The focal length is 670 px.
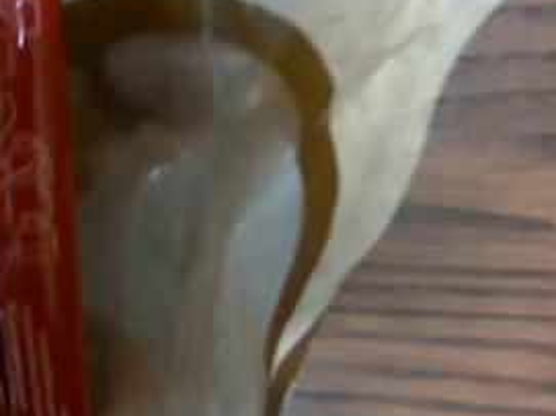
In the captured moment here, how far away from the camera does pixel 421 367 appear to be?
12.9 cm

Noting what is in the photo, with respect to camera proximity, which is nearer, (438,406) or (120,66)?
(120,66)

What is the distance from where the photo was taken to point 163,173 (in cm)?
10.9

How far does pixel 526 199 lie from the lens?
0.418 feet

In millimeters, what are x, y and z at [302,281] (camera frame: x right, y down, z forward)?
(4, 13, 121)

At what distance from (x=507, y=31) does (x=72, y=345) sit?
8.8 centimetres

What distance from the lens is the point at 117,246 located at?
0.354 feet

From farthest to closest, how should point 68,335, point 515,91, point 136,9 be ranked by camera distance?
point 515,91 > point 136,9 > point 68,335

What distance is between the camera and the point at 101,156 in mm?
106

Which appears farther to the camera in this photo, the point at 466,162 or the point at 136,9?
the point at 466,162

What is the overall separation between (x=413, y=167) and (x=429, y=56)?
0.061 feet

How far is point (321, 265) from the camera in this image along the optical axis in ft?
0.399

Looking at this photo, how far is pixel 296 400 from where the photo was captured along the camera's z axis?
0.126m

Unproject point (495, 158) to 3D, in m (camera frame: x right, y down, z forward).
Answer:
(0.037, -0.008, 0.125)

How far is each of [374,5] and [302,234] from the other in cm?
3.9

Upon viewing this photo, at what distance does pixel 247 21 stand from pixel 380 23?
0.86 inches

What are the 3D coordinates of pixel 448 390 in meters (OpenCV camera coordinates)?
(0.031, 0.034, 0.131)

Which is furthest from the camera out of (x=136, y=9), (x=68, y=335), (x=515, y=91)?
(x=515, y=91)

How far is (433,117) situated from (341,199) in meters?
0.021

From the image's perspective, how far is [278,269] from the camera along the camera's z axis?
0.118 metres

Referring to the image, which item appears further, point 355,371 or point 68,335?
point 355,371

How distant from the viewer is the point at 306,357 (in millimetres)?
125

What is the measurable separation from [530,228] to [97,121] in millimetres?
78
